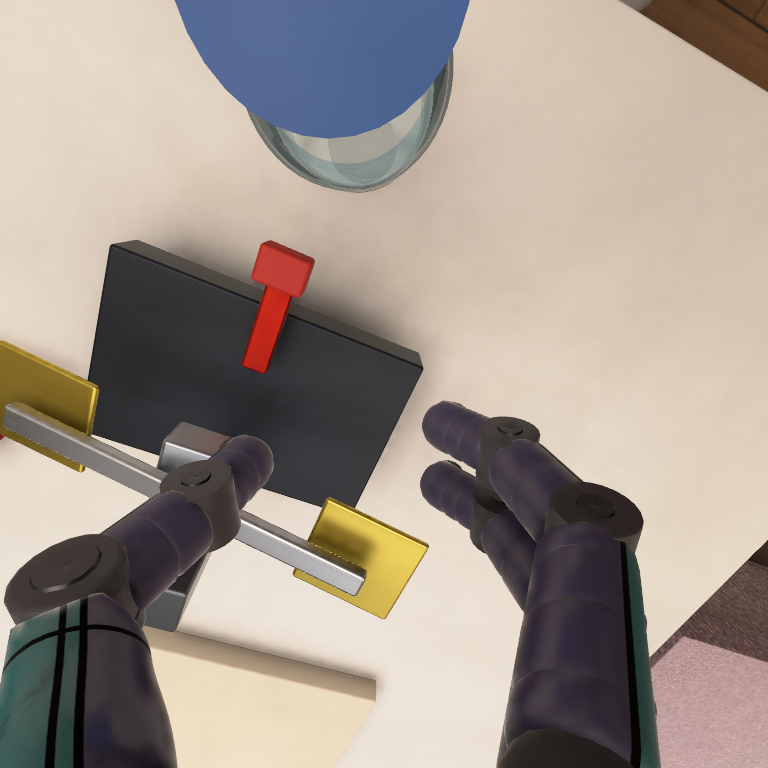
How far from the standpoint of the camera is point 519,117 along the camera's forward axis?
0.249m

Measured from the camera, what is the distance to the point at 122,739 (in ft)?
0.128

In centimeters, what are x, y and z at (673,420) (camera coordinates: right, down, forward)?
(22.7, 2.9, 33.3)

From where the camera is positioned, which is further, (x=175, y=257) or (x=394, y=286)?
(x=394, y=286)

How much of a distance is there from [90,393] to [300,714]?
1.407 feet

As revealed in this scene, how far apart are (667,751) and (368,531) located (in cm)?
114.4

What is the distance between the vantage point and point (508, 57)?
23.7 cm

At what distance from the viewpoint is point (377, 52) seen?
94 millimetres

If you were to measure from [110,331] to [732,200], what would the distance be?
0.385m

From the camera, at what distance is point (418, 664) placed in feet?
1.456

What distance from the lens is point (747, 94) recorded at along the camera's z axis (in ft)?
0.809

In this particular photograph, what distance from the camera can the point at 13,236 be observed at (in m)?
0.269

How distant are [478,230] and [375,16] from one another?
0.193 m

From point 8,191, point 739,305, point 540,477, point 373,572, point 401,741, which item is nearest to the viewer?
point 540,477

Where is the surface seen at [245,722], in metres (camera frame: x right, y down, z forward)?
(-0.144, 0.352, 0.441)

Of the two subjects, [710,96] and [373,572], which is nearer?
[373,572]

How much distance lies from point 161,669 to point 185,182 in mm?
431

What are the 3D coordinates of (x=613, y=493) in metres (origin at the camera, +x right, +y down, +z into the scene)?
(0.033, 0.016, 0.060)

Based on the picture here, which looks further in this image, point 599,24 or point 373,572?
point 599,24

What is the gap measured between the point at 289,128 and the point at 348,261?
0.593 ft

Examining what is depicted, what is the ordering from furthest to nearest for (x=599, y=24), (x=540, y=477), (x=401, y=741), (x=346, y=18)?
1. (x=401, y=741)
2. (x=599, y=24)
3. (x=346, y=18)
4. (x=540, y=477)

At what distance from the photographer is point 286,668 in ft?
1.396

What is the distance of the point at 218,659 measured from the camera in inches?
16.04
